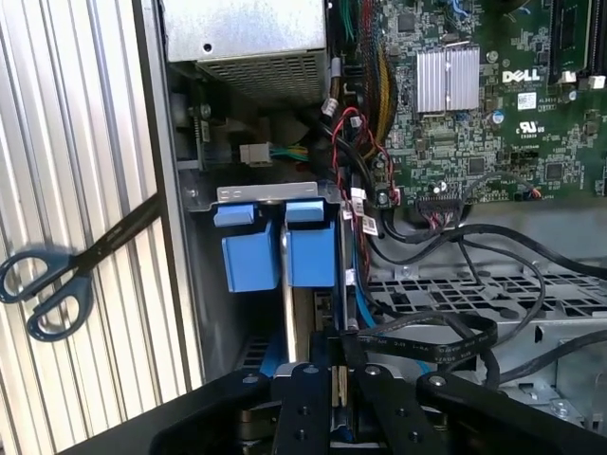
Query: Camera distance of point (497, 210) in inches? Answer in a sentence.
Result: It's roughly 12.0 inches from the lens.
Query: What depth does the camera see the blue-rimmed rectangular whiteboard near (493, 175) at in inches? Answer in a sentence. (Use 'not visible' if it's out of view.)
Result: not visible
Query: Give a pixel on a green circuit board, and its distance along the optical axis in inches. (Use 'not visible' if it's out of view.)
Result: (492, 124), 11.1 inches
